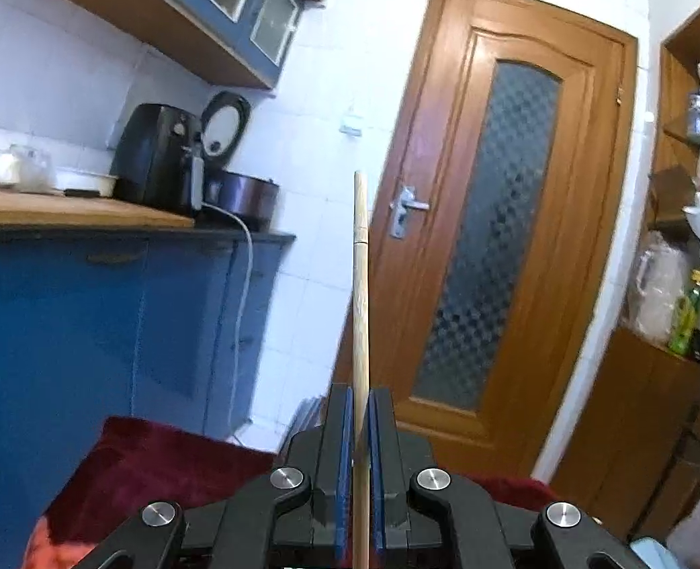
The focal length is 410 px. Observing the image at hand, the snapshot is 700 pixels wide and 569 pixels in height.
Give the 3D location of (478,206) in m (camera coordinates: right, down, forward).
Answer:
(0.438, -0.267, 1.356)

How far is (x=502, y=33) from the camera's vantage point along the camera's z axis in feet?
4.156

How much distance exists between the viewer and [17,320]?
45.9 centimetres

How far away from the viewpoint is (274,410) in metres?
1.590

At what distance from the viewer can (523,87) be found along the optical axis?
1282 mm

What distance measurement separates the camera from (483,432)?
55.88 inches

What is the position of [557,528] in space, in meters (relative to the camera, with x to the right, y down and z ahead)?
(0.037, 0.045, 0.059)

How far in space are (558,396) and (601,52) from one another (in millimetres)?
1338

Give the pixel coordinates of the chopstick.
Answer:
(361,340)

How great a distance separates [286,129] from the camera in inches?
58.03

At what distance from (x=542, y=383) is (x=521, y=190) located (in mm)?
695

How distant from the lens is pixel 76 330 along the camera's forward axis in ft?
1.950

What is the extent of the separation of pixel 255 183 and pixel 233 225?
0.731 feet

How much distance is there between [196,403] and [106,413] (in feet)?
1.377

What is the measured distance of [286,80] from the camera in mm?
1455

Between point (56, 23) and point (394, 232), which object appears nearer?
point (56, 23)

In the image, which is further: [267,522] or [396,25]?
[396,25]

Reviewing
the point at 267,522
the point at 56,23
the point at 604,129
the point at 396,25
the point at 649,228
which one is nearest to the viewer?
the point at 267,522
